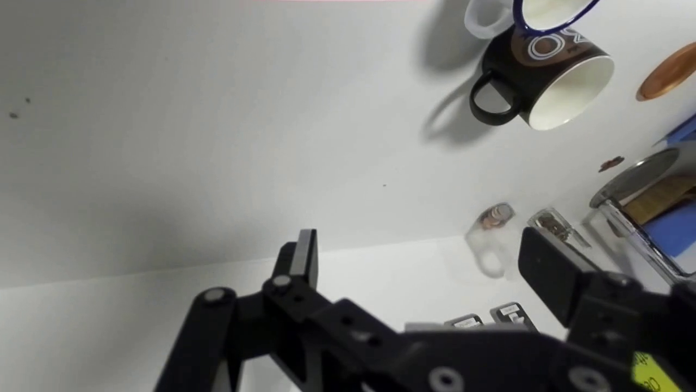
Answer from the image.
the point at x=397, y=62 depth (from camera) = 37.1 cm.
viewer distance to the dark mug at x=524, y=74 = 36.1 cm.
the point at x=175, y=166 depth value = 37.3 cm.
